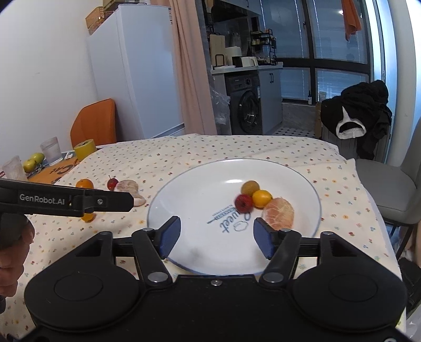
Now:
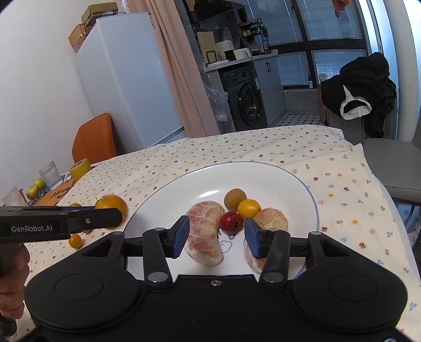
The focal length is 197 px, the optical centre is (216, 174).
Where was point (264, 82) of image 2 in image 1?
[265, 92]
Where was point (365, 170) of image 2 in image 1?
[355, 180]
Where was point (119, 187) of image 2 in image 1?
[131, 170]
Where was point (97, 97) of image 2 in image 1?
[104, 82]
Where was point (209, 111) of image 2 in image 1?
[210, 112]
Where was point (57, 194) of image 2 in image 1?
[58, 170]
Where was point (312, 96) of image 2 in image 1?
[310, 112]
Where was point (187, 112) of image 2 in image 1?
[190, 110]
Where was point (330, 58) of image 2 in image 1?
[332, 78]
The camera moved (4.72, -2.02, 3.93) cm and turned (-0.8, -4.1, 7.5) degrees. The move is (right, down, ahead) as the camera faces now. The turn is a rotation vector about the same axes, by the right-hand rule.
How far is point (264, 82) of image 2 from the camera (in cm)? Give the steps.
Match in image 1: (265, 92)
Lens distortion: too large to triangulate
Depth by eye ≈ 199.0 cm
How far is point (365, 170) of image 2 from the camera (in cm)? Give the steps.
Match in image 1: (355, 180)
Lens distortion: too large to triangulate
Depth by eye ≈ 21.5 cm
